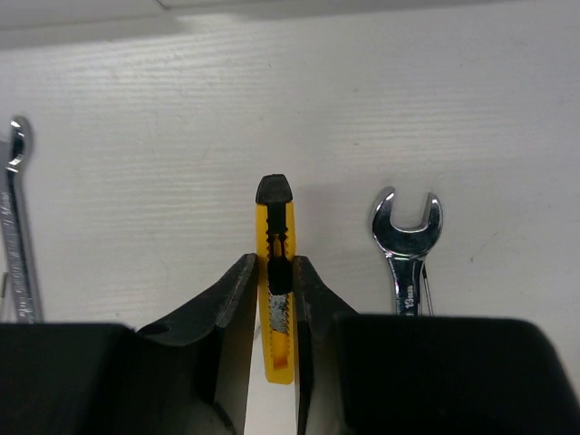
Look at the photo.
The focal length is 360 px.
Identify whichever of the wrench located at <407, 245> and the yellow cutter located at <275, 299> lies farther from the camera. the wrench
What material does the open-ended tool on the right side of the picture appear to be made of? It appears to be made of shiny, polished metal.
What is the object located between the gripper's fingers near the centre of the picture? It appears to be a utility cutter with a yellow and black body.
Along the viewing direction, how far away is the spot at pixel <555, 322>? 20.0 cm
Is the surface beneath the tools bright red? No, the surface beneath the tools is whitish-grey rather than bright red.
Estimate the distance that separates the spot at pixel <555, 322> and the spot at pixel <147, 140>. 24.4 cm
What is the depth value of the spot at pixel <325, 313>? 8.5 cm
